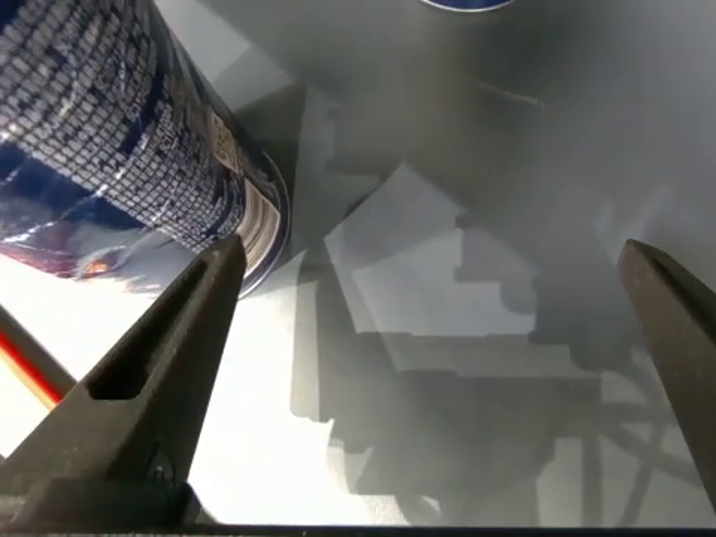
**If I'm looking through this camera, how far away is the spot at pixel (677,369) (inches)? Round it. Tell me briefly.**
In this image, the depth of the spot at pixel (677,369) is roughly 4 in.

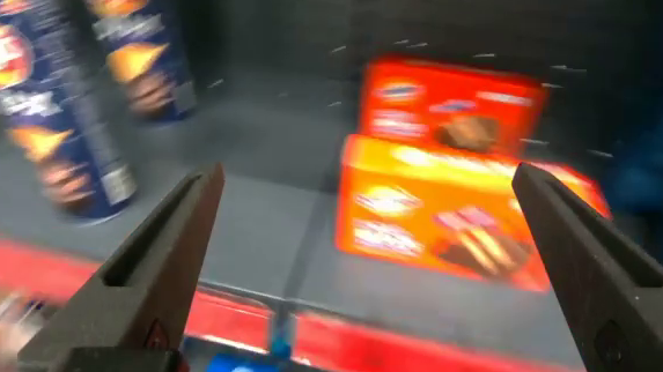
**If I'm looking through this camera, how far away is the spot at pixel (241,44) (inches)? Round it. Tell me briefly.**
In this image, the depth of the spot at pixel (241,44) is roughly 19 in.

